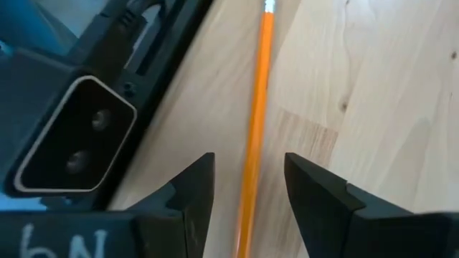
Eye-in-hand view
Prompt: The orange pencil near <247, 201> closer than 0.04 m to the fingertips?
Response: Yep.

